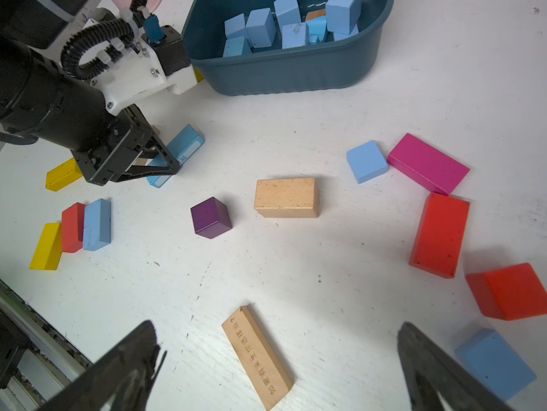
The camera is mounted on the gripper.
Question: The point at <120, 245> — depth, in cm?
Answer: 30.2 centimeters.

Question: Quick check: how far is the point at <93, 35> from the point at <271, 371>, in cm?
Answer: 27.0 centimeters.

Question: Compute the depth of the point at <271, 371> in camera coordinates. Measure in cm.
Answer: 19.3 centimeters.

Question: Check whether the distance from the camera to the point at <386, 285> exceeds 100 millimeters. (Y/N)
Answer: Y.

